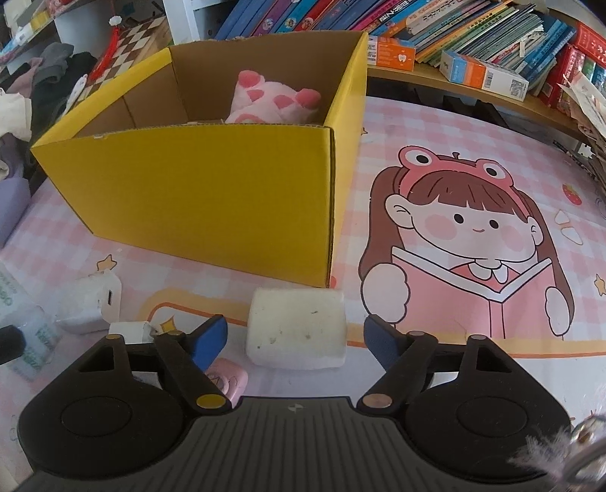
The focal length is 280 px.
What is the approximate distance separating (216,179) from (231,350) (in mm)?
104

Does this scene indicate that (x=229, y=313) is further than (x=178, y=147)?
Yes

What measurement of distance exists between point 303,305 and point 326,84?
0.234 meters

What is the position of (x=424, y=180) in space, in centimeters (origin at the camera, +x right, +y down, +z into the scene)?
(12.3, -6.8, 24.1)

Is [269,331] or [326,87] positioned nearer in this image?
[269,331]

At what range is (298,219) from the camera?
0.134m

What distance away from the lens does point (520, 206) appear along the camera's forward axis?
215mm

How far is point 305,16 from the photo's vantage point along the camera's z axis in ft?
1.095

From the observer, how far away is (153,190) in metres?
0.142

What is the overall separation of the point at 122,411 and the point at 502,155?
0.397 m

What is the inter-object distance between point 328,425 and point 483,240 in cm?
21.7

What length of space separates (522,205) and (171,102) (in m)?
0.420

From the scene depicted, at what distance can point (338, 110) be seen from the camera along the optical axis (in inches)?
3.92

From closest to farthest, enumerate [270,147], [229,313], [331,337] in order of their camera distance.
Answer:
[270,147] → [331,337] → [229,313]

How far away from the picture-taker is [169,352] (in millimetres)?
80

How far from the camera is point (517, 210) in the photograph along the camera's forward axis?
0.213m

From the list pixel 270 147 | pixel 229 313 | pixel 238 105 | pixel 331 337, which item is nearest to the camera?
pixel 270 147

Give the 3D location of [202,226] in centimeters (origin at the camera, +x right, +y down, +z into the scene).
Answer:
(-5.4, -1.5, 16.1)

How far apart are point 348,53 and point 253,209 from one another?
20.6 centimetres

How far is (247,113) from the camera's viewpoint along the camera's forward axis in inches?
8.35

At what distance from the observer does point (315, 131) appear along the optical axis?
0.092 m

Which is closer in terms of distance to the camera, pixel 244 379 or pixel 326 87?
pixel 244 379

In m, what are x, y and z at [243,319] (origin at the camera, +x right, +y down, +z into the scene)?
(-0.033, 0.043, 0.178)
